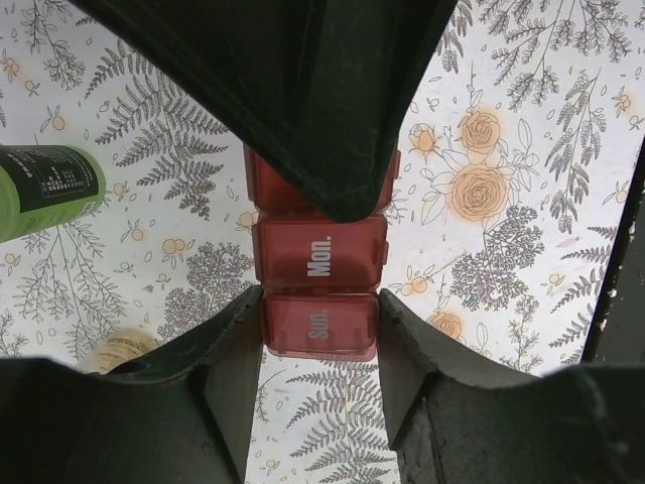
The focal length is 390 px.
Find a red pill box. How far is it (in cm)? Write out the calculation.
Location: (305, 327)
Edges: (263, 327), (374, 327)
Apparent size = 374 - 263 = 111 px
True size ≈ 3.7 cm
Depth = focal length × true size / apparent size = 390 × 3.7 / 111 = 13.0 cm
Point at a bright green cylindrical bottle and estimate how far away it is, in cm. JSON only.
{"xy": [52, 186], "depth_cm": 21.6}
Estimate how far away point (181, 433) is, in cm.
6.2
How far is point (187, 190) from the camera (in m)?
0.273
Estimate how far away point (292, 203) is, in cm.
11.6
